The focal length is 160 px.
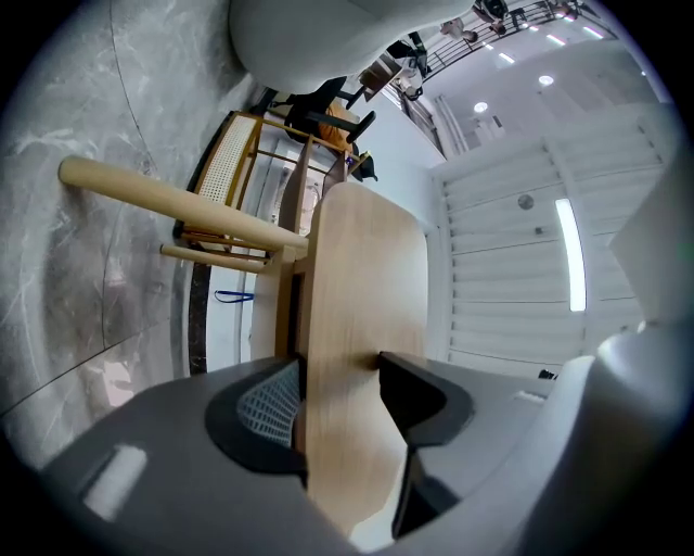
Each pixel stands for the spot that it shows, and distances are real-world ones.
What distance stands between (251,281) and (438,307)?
97.00 inches

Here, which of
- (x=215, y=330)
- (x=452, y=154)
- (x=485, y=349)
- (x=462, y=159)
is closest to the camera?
(x=215, y=330)

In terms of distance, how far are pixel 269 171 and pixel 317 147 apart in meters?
0.485

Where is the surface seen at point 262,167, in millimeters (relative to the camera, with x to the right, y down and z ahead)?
(-600, -787, 1002)

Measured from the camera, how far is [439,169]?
242.4 cm

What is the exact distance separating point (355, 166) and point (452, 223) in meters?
2.350

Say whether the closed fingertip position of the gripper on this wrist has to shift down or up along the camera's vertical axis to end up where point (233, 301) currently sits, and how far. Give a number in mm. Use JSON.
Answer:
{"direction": "down", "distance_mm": 99}

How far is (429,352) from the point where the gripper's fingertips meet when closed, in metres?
2.769

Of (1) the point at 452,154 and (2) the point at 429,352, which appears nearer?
(2) the point at 429,352

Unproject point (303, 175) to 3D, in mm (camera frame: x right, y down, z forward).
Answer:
(-200, -476, 699)

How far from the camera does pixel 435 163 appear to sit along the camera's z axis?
284.2 centimetres

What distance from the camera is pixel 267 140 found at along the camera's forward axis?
1.014 metres

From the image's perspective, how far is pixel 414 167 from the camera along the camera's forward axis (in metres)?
2.225

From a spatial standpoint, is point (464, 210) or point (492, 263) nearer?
point (492, 263)

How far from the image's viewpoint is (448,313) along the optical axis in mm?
2260

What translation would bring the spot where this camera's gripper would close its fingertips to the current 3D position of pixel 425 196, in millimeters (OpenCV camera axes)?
(1272, -1314, 2199)

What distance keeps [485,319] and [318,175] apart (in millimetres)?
2775

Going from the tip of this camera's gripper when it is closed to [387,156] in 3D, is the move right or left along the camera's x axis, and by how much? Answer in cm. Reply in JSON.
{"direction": "right", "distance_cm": 54.3}

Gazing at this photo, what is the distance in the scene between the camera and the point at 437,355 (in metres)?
2.161

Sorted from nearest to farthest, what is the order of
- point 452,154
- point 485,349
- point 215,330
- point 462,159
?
point 215,330 < point 485,349 < point 462,159 < point 452,154

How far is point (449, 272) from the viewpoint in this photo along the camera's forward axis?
2.329 meters

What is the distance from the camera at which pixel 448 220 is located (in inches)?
98.90

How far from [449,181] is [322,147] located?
8.672ft

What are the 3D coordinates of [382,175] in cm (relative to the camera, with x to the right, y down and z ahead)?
(42.9, -115.4, 170.0)

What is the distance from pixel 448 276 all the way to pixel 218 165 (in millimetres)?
2815

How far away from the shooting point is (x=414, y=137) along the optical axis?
2.451m

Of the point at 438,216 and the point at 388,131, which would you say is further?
the point at 438,216
